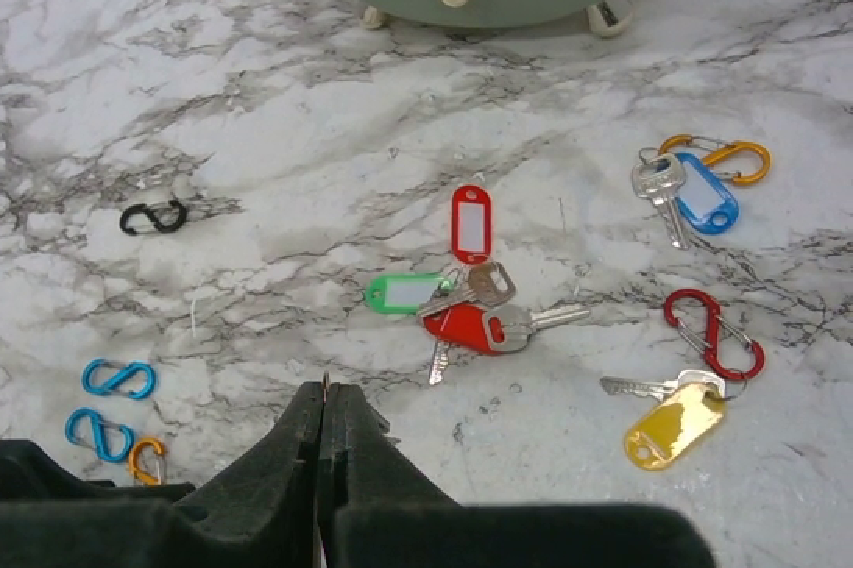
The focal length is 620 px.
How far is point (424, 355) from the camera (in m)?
0.33
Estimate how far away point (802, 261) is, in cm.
28.5
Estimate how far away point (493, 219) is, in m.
0.34
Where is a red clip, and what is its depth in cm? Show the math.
Pixel: (705, 347)
Edge pixels: (672, 293), (753, 375)
Apparent span = √((753 - 672)² + (375 - 293)²) = 115 px
Real span ≈ 5.0 cm
Depth = focal length × real span / apparent span = 620 × 5.0 / 115 = 27.0 cm
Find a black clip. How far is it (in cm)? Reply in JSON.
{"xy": [158, 211], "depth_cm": 42.0}
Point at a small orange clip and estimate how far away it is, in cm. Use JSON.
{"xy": [719, 149], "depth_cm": 31.6}
